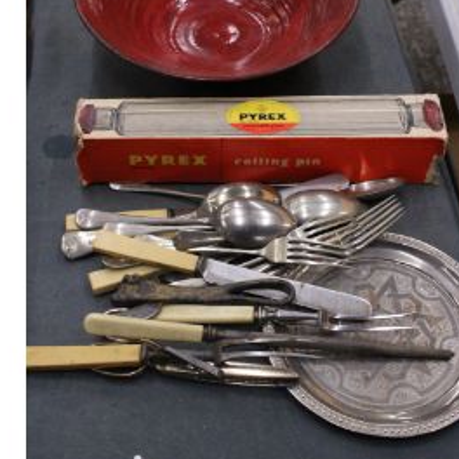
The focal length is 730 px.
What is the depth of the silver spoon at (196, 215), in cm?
69.6
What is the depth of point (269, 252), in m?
0.662
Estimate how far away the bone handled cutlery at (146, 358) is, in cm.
59.3
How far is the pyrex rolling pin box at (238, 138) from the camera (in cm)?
72.5
